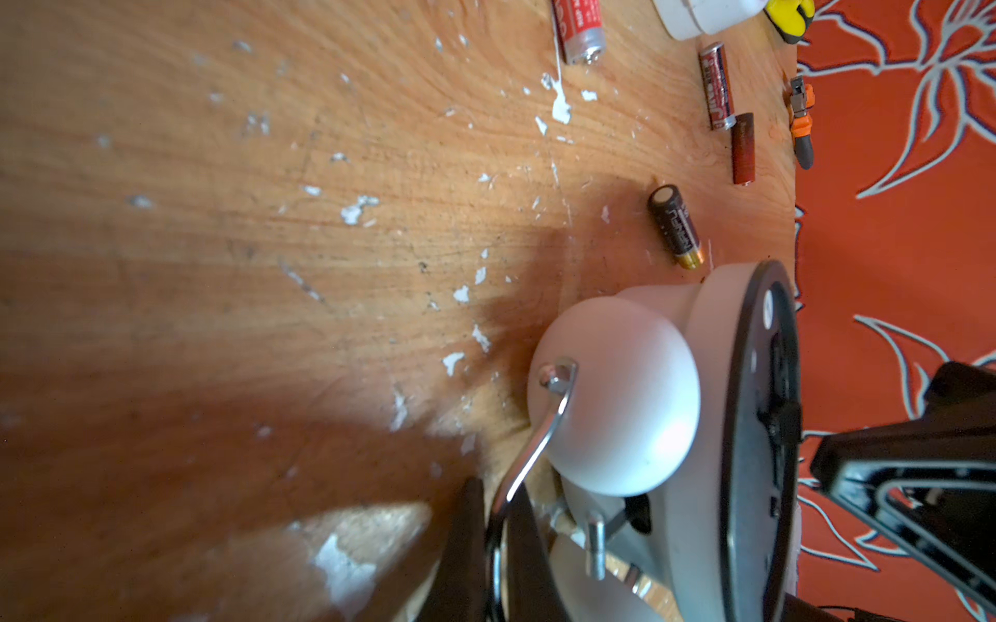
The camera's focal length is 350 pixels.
**Question:** Suppose the wrist-camera picture is spun 180 degrees. Of the thin metal handle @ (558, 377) or the black-and-gold battery @ (665, 203), which ends up closer to the image's bottom?
**Answer:** the black-and-gold battery

**Question:** Measuring horizontal pixel position from the image's left edge, is the small brown cylinder @ (745, 150) nearer to that edge than the thin metal handle?
**Answer:** no

**Question:** Fill the blank with left or right so the sentence is incorrect for the camera view: 'The gripper is not to the ___ of the small brown cylinder @ (745, 150).'
**Answer:** left

**Question:** For an observer way out past the black-and-gold battery @ (665, 203) and the thin metal handle, facing the camera, which would be the foreground object, the black-and-gold battery @ (665, 203) or the thin metal handle?
**Answer:** the black-and-gold battery

**Question:** Calling sorted(objects, key=lambda o: o.y) on pixel coordinates with y pointing down, which is last, the thin metal handle or the black-and-gold battery @ (665, 203)?
**Answer:** the thin metal handle

**Question:** For the black-and-gold battery @ (665, 203) to be kept by the crop, which half of the frame should be trimmed off, right or left?
**Answer:** left

